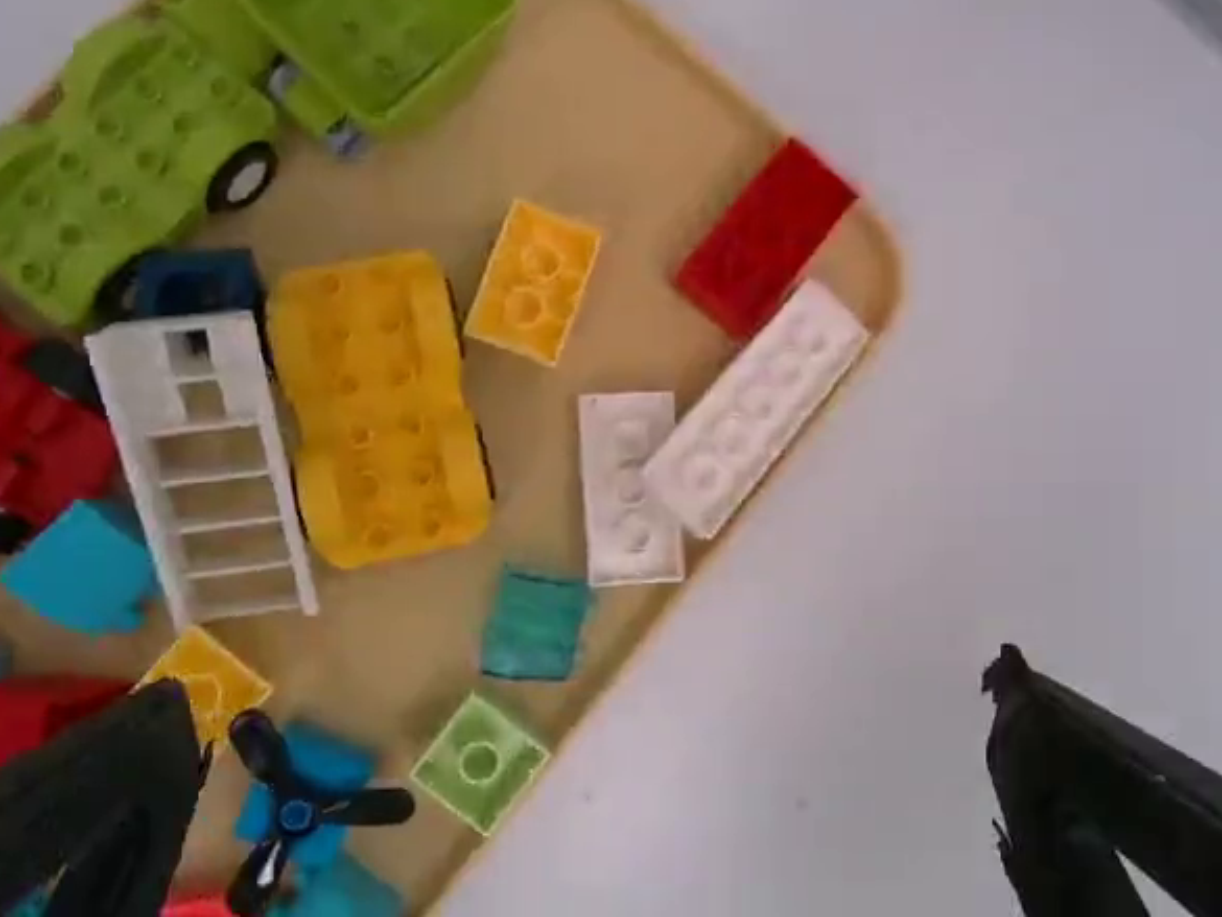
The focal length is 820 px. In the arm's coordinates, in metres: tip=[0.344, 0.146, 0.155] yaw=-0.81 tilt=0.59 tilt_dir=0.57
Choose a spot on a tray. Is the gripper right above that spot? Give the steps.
Tray: at (606, 115)
Where the gripper would land: (528, 590)
Offset right in the image ≈ 0.028 m
Offset up in the image ≈ 0.169 m
Image right, in the arm's axes = (cos(yaw), sin(yaw)) = (cos(-0.81), sin(-0.81)) = (0.689, -0.724)
Image up, in the arm's axes = (-sin(yaw), cos(yaw)) = (0.724, 0.689)
Move = offset right * image right + offset up * image up = 0.028 * (0.689, -0.724) + 0.169 * (0.724, 0.689) = (0.142, 0.096) m
New position = tip + move = (0.344, 0.146) + (0.142, 0.096) = (0.486, 0.242) m
Distance to move = sqrt(0.142^2 + 0.096^2) = 0.171 m
Lined up (within 0.02 m)? 0.171 >= 0.02, so no
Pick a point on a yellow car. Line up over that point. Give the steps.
Yellow car: at (381, 404)
Where the gripper would land: (528, 590)
Offset right in the image ≈ -0.047 m
Offset up in the image ≈ 0.060 m
Image right, in the arm's axes = (cos(yaw), sin(yaw)) = (cos(-0.81), sin(-0.81)) = (0.689, -0.724)
Image up, in the arm's axes = (-sin(yaw), cos(yaw)) = (0.724, 0.689)
Move = offset right * image right + offset up * image up = -0.047 * (0.689, -0.724) + 0.060 * (0.724, 0.689) = (0.011, 0.075) m
New position = tip + move = (0.344, 0.146) + (0.011, 0.075) = (0.355, 0.221) m
Distance to move = sqrt(0.011^2 + 0.075^2) = 0.076 m
Already lined up (within 0.02 m)? 0.076 >= 0.02, so no
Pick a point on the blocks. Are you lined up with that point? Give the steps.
Blocks: at (753, 404)
Where the gripper would land: (528, 590)
Offset right in the image ≈ 0.076 m
Offset up in the image ≈ 0.061 m
Image right, in the arm's axes = (cos(yaw), sin(yaw)) = (cos(-0.81), sin(-0.81)) = (0.689, -0.724)
Image up, in the arm's axes = (-sin(yaw), cos(yaw)) = (0.724, 0.689)
Move = offset right * image right + offset up * image up = 0.076 * (0.689, -0.724) + 0.061 * (0.724, 0.689) = (0.097, -0.013) m
New position = tip + move = (0.344, 0.146) + (0.097, -0.013) = (0.441, 0.133) m
Distance to move = sqrt(0.097^2 + (-0.013)^2) = 0.098 m
Lined up (within 0.02 m)? 0.098 >= 0.02, so no
